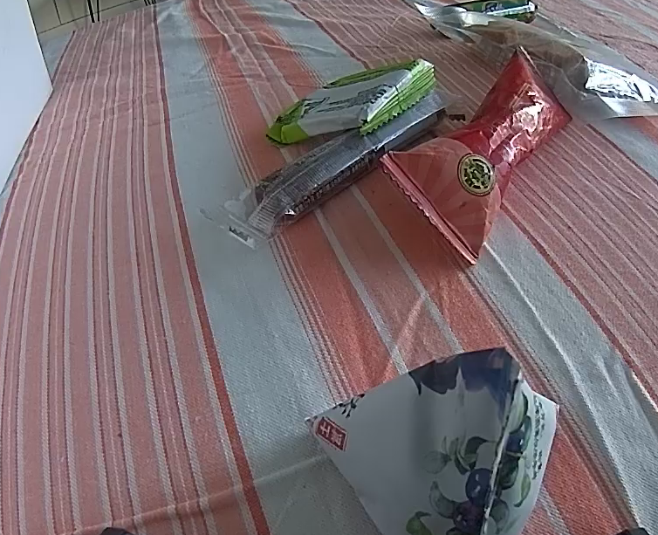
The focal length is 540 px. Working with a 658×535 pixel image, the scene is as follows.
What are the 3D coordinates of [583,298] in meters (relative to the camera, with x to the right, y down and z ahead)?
(0.078, 0.007, 0.154)

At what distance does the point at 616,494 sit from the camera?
107 millimetres

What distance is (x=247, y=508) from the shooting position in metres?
0.113

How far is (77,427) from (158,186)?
4.40 inches

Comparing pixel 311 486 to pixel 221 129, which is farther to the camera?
pixel 221 129

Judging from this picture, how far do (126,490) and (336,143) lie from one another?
0.443ft

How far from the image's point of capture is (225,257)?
0.577ft

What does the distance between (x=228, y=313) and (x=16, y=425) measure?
2.87 inches

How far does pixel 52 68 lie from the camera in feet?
1.209

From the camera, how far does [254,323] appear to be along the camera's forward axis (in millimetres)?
154

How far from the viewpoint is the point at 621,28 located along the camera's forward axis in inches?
15.08

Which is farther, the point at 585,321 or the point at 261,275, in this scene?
the point at 261,275

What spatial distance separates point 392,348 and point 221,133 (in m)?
0.145

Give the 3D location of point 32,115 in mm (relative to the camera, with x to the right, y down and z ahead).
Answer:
(-178, -100, 283)

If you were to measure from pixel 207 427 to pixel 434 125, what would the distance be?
0.154 meters

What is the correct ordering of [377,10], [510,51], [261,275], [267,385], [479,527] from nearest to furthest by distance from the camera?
[479,527], [267,385], [261,275], [510,51], [377,10]

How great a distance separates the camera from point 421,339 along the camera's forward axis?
0.146 m

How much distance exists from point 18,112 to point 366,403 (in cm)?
27.3

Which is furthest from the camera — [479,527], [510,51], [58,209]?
[510,51]

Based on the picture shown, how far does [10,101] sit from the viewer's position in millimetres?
252

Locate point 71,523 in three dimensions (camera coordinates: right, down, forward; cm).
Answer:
(-6.6, 5.9, 11.1)

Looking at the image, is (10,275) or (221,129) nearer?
(10,275)

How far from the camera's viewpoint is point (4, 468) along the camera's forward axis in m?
0.123
